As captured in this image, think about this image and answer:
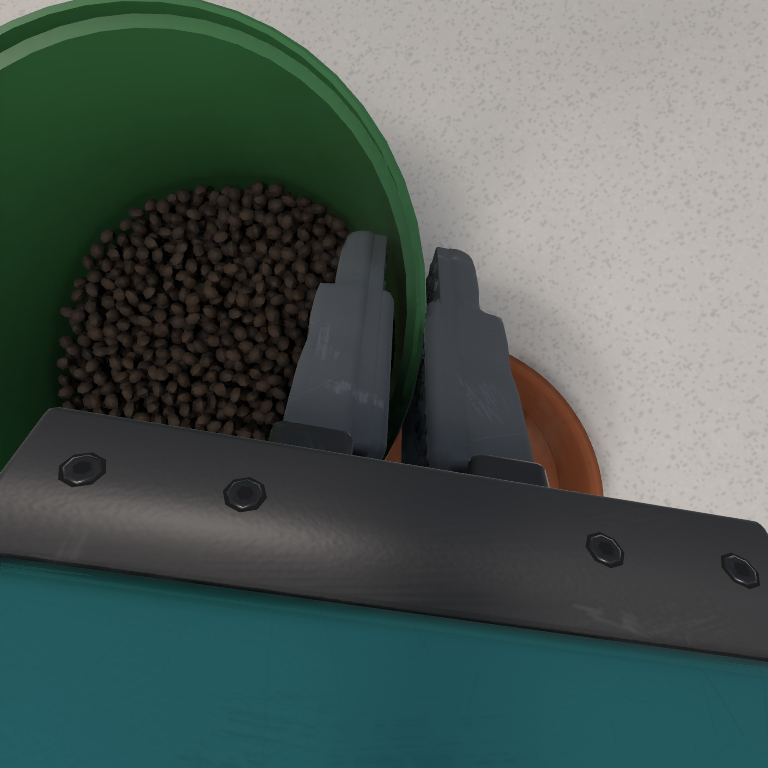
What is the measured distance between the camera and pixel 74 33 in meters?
0.138

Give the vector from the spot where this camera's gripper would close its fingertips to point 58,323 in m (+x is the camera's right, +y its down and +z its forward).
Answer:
(-0.125, 0.005, 0.050)

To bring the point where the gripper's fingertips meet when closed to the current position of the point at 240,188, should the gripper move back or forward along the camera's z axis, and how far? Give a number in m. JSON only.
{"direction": "forward", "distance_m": 0.058}

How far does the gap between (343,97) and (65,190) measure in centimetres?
11.1

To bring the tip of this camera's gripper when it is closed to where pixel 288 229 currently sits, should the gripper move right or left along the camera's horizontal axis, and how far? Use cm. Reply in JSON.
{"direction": "left", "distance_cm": 3.9}

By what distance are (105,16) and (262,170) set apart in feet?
0.213

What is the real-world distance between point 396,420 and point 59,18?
13.0cm

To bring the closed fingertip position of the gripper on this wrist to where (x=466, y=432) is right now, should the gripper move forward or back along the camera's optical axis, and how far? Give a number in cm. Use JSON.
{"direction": "back", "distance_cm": 6.0}

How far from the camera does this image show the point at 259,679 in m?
0.047

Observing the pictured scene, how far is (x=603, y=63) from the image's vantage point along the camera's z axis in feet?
0.905

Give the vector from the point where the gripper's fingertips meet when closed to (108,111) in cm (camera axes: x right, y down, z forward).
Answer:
(-8.7, -5.4, 1.2)

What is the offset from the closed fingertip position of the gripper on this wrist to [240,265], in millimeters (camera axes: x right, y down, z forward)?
(-56, -16, 46)

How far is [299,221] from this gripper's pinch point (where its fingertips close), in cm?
6.6

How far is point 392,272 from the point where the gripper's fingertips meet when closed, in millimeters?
11

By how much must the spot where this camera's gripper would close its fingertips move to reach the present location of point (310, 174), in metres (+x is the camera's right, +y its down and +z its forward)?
(-0.029, -0.042, 0.029)

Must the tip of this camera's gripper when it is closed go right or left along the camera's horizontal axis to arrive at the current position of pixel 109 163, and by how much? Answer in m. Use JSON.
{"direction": "left", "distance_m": 0.096}

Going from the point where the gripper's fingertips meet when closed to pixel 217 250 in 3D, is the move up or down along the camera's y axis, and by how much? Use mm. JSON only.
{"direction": "up", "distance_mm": 21}

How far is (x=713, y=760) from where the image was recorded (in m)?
0.049

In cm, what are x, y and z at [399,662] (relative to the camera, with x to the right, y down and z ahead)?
(0.1, 2.6, 5.0)

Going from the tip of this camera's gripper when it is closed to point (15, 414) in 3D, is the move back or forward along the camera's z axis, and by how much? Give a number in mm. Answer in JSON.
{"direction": "forward", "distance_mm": 27}
